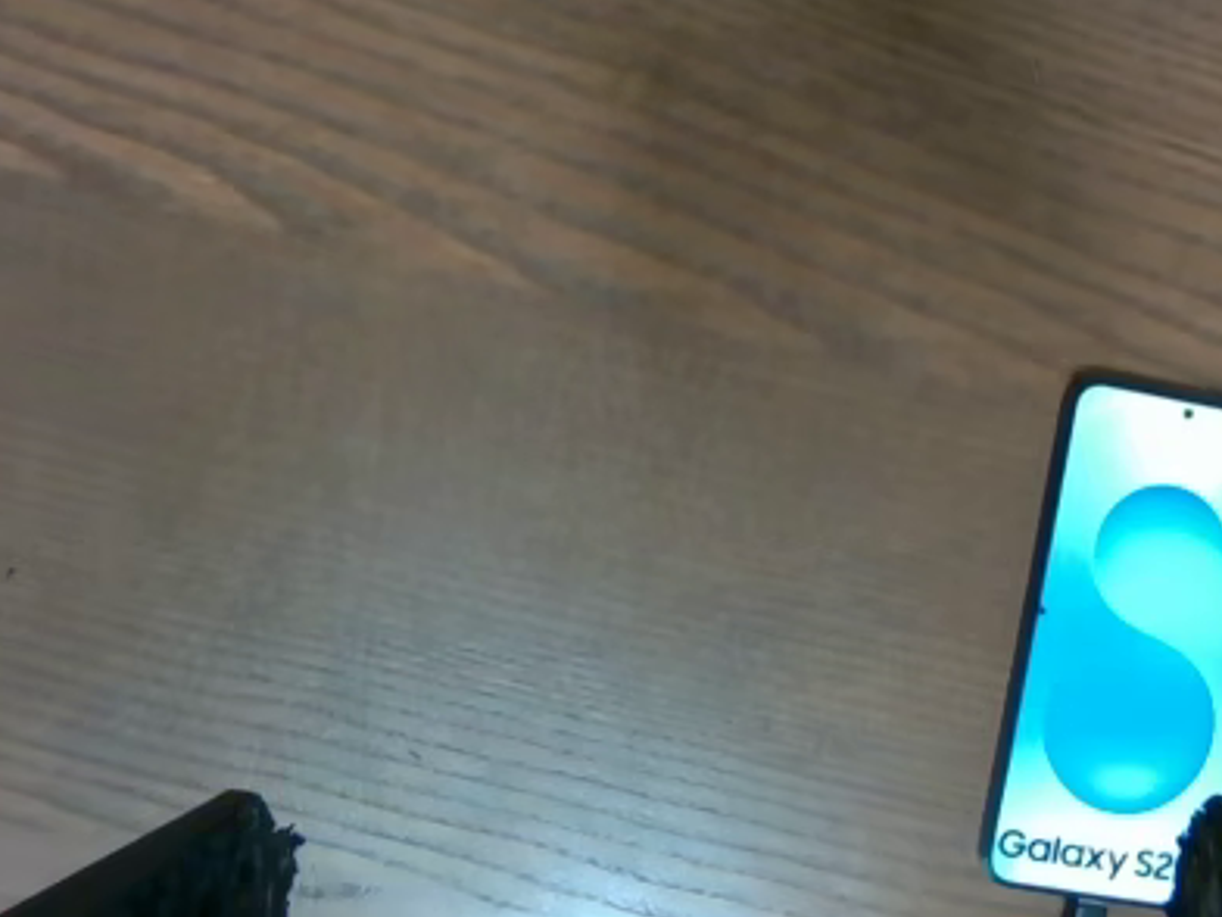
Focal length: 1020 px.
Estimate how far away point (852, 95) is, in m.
0.30
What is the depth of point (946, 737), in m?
0.31
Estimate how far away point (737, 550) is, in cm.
30.2
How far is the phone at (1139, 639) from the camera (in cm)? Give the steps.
Physical size ≈ 15.9 cm
Endpoints: (1091, 897), (1187, 388)
Size in pixels = √((1187 - 1091)² + (897 - 388)²) = 518 px
Distance from the camera = focal length × physical size / size in pixels = 1020 × 15.9 / 518 = 31.3 cm
